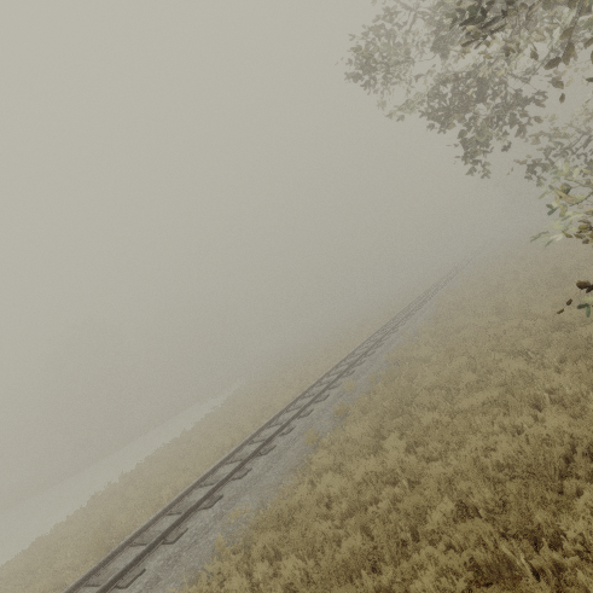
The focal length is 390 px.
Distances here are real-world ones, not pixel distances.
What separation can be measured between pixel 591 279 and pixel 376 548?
1204 cm

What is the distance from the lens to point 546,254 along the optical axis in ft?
75.5

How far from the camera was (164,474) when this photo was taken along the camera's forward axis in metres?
19.2

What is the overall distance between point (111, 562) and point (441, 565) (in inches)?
332

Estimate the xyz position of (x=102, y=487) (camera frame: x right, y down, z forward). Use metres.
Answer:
(-14.17, 13.71, 28.26)

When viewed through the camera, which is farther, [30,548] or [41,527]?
[41,527]

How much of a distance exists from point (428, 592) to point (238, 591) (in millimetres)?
3206

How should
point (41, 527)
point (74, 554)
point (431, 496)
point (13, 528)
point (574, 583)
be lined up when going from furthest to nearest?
point (13, 528) > point (41, 527) > point (74, 554) > point (431, 496) > point (574, 583)

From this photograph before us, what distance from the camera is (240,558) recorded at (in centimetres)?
784

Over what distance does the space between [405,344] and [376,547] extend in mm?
11875

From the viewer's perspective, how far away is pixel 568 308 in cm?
1172

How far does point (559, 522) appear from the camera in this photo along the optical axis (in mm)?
5267

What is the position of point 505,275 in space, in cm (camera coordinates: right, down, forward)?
(1221, -132, 2363)

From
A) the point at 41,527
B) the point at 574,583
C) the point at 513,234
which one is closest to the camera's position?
the point at 574,583

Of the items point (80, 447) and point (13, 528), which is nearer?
point (13, 528)

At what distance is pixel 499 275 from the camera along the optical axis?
25496mm

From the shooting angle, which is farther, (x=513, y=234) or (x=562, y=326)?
(x=513, y=234)

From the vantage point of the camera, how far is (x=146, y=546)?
9.06 meters
